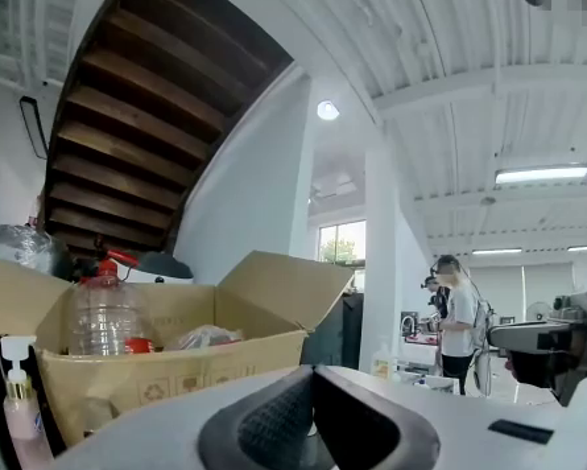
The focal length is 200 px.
Which object, pixel 405,213 or pixel 367,312, has more distance to the camera?
Pixel 405,213

Where along the depth axis is pixel 275,314, counting from the camera?
0.57 metres

So which is further, pixel 405,147 or pixel 292,119?
Pixel 405,147

What depth would a depth sensor at the camera report for pixel 450,236?
3.95 metres

At what distance from the camera does pixel 243,305 appear?
0.69 metres

In three-dimensional space, how far apart are pixel 405,147 and pixel 450,236?
3.27 metres

